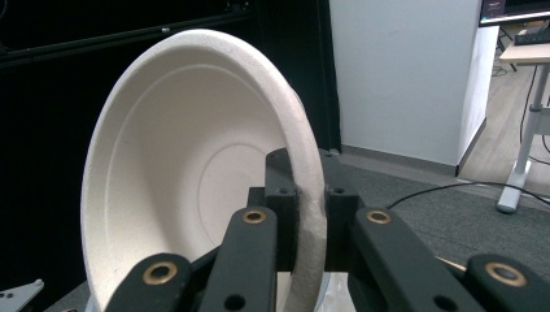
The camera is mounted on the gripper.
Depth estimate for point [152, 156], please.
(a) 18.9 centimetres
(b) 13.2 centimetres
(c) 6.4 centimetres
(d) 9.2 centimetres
(a)
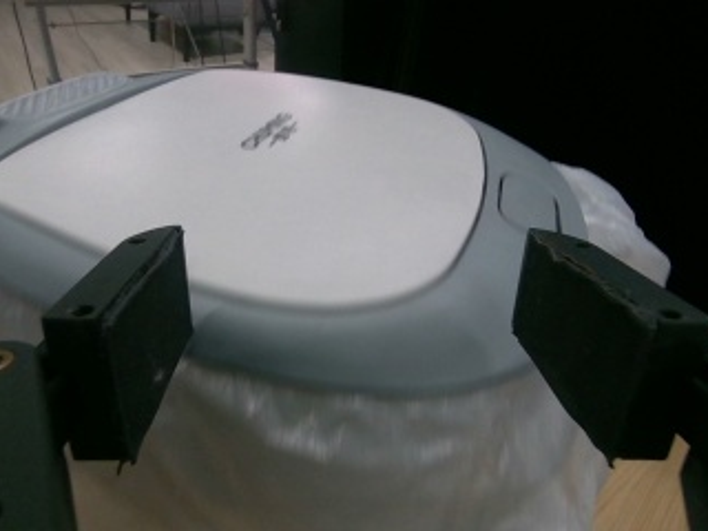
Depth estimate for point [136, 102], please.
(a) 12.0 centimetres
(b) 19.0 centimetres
(b)
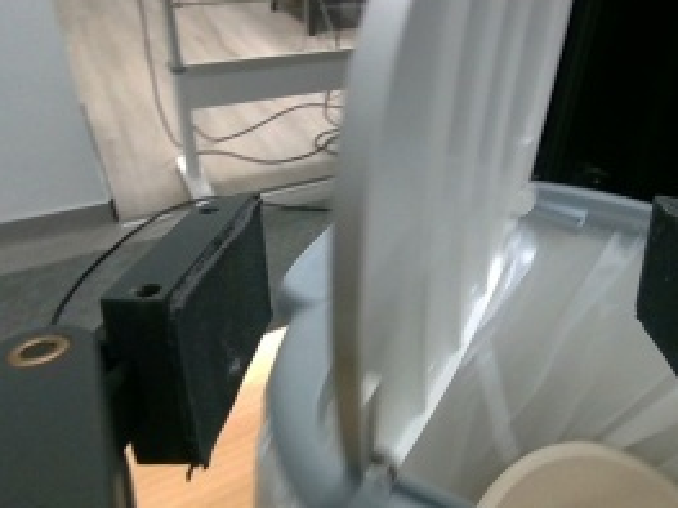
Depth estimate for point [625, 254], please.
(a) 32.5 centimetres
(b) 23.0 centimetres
(b)
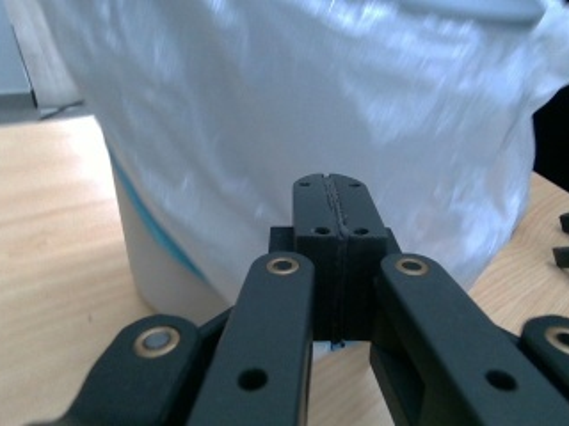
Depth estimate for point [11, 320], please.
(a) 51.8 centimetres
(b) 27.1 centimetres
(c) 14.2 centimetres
(b)
